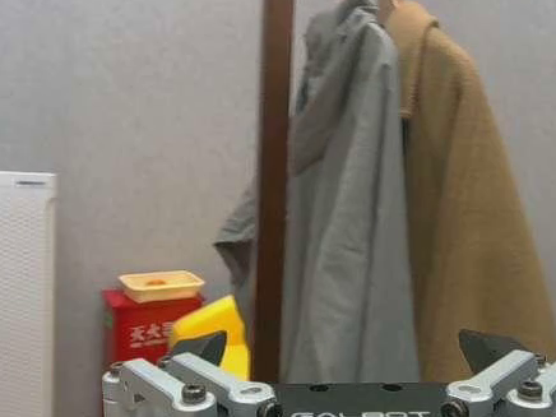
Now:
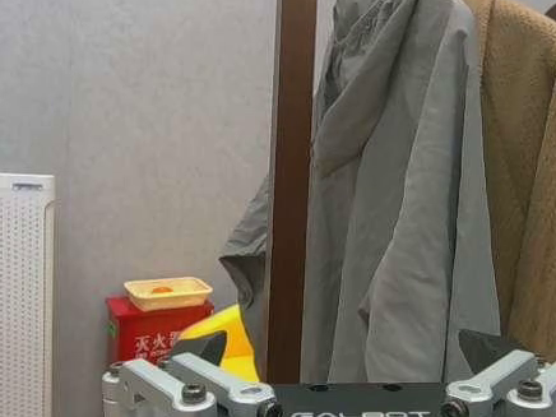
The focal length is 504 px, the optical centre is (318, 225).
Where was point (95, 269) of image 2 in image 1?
[91, 263]
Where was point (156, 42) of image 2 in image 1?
[149, 47]
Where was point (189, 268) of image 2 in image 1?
[181, 262]
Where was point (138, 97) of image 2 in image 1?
[132, 99]
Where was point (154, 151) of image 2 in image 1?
[148, 150]
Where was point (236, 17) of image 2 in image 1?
[226, 22]
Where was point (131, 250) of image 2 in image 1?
[126, 245]
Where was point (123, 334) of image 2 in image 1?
[118, 325]
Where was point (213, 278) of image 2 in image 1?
[204, 271]
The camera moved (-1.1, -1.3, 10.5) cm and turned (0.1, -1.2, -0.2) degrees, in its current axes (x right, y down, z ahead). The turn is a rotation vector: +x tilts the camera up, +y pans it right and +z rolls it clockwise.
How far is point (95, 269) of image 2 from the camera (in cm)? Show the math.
Match in image 1: (91, 263)
Lens distortion: small
Corrected for the turn = (91, 263) rotated by (-0.1, 1.2, 0.2) degrees = (103, 263)
Parallax in x = 103 - 95 = 8 px, too small to triangulate
Depth ≈ 182.6 cm
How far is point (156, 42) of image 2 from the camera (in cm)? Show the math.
Match in image 1: (149, 47)
Lens distortion: small
Corrected for the turn = (149, 47) rotated by (-0.1, 1.2, 0.2) degrees = (161, 49)
Parallax in y = 49 - 42 = 7 px, too small to triangulate
Depth ≈ 182.9 cm
